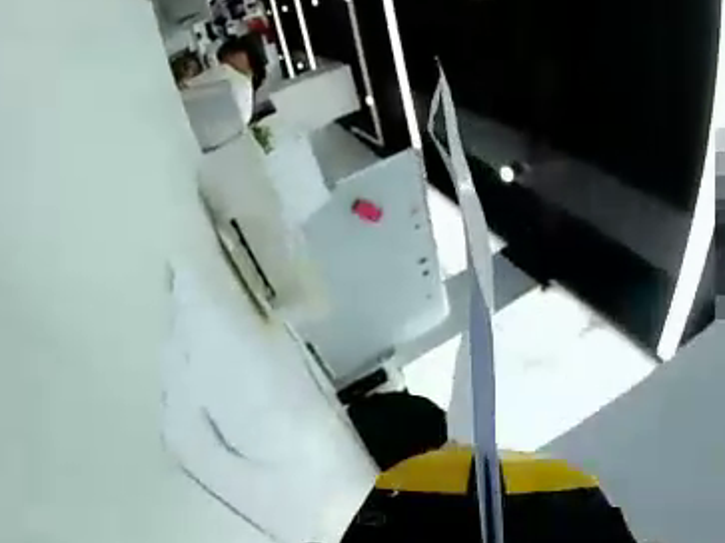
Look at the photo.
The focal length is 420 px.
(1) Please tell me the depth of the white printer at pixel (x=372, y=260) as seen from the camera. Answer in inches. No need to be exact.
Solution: The white printer at pixel (x=372, y=260) sits about 60 in away.
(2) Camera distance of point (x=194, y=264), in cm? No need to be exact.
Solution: Roughly 52 cm.
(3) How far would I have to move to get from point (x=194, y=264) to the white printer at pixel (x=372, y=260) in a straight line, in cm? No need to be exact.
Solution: Somewhere around 103 cm.
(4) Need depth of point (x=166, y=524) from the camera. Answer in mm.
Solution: I'd estimate 172 mm.
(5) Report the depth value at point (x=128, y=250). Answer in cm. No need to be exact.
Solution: Close to 31 cm.
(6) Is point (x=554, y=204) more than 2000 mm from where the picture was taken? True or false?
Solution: true
